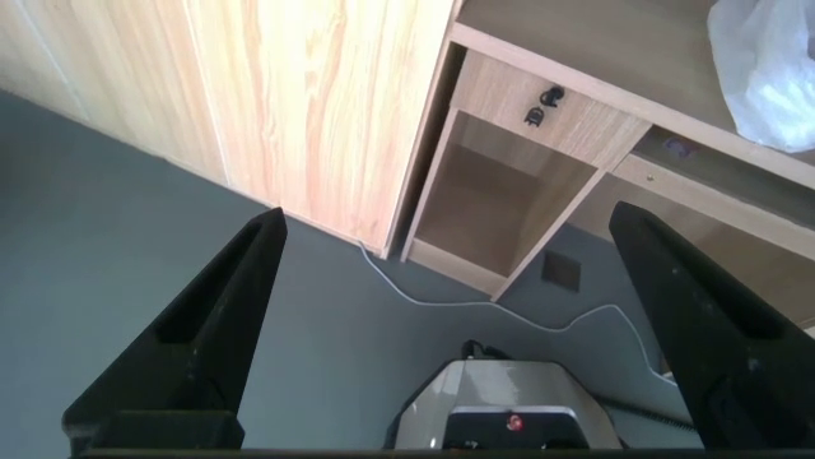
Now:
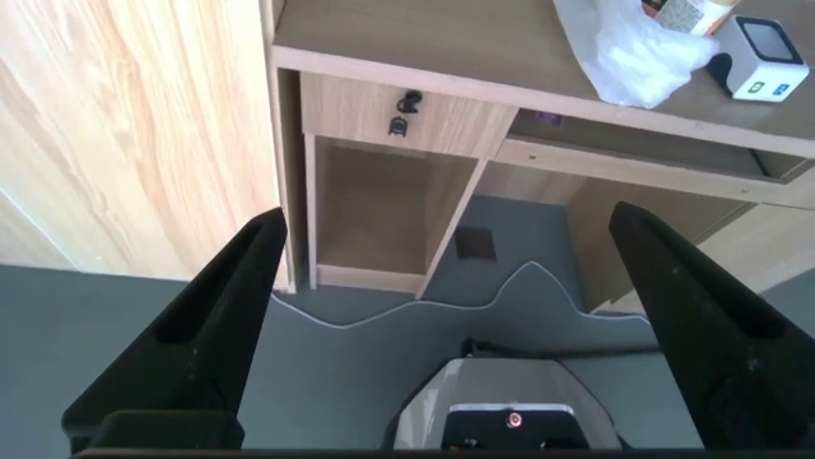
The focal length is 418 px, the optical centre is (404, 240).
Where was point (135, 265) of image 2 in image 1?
[270, 192]
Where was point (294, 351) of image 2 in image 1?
[371, 308]
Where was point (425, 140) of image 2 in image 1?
[554, 137]
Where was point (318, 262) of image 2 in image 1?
[416, 235]
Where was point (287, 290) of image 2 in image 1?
[380, 254]
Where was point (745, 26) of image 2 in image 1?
out of view
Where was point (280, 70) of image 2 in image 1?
[452, 44]
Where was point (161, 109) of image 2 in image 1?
[348, 57]
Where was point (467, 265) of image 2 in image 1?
[548, 288]
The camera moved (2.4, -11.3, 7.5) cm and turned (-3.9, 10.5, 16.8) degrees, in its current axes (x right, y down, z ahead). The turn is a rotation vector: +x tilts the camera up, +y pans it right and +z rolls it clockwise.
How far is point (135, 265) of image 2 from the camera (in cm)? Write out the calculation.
Match in image 1: (270, 192)
Lens distortion: small
With the camera's turn undone = (270, 192) rotated by (3.9, -10.5, -16.8) degrees = (165, 215)
Parallax in y = 215 - 265 = -50 px
Pixels from centre = 215 - 240 = -25 px
Depth = (focal length × move down - pixels from centre × move ahead) / parallax = (418 × (-11.3) - (-25) × 7.5) / (-50) = (-4723.4 - (-187.5)) / (-50) = -4535.9 / (-50) = 90.7 cm
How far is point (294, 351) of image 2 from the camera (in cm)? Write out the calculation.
Match in image 1: (371, 308)
Lens distortion: small
With the camera's turn undone = (371, 308) rotated by (3.9, -10.5, -16.8) degrees = (311, 299)
Parallax in y = 299 - 351 = -52 px
Pixels from centre = 299 - 240 = 59 px
Depth = (focal length × move down - pixels from centre × move ahead) / parallax = (418 × (-11.3) - 59 × 7.5) / (-52) = (-4723.4 - 442.5) / (-52) = -5165.9 / (-52) = 99.3 cm
